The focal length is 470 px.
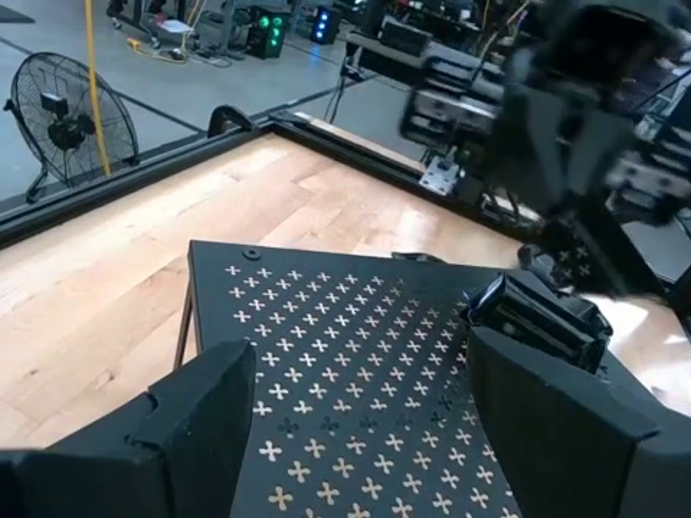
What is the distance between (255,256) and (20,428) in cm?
19.2

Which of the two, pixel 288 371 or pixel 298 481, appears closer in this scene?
pixel 298 481

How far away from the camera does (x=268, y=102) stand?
12.696ft

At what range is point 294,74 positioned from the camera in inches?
193.39

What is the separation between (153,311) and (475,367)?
1.145ft

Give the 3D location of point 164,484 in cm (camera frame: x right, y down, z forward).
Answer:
(-2.3, 2.9, 5.8)

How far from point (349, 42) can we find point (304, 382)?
1.21 metres

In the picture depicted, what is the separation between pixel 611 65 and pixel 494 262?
1.391 feet

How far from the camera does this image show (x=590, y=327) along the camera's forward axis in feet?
0.83

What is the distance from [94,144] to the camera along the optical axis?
66.06 inches

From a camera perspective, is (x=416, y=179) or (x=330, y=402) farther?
(x=416, y=179)

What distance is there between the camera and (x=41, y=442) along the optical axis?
0.27 meters

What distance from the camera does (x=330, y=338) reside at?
0.21 meters

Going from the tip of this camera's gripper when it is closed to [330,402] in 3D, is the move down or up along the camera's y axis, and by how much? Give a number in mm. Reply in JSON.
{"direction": "down", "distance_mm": 35}

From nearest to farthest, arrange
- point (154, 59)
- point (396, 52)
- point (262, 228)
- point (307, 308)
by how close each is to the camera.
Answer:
point (307, 308)
point (262, 228)
point (396, 52)
point (154, 59)

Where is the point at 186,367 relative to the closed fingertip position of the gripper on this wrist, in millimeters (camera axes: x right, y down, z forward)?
(-31, -1, -28)

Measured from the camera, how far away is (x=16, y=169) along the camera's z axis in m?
1.96

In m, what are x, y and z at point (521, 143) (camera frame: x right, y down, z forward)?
(0.098, -0.065, 0.268)

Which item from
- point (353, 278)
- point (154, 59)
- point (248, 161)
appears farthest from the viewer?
point (154, 59)

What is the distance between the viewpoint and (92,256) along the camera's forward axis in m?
0.42

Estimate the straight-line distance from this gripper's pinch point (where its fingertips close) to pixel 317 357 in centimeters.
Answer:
9.1

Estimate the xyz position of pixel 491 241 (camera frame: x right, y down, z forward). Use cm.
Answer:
(22.8, -2.8, 74.8)

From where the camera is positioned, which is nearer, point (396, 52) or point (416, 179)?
point (416, 179)

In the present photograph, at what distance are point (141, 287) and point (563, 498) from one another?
40.2 cm

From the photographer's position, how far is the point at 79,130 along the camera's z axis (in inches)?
65.03

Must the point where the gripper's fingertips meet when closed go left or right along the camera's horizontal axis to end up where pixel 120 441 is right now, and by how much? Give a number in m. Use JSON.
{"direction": "left", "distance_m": 0.032}

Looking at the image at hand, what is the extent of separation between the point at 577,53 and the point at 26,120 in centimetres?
205.2
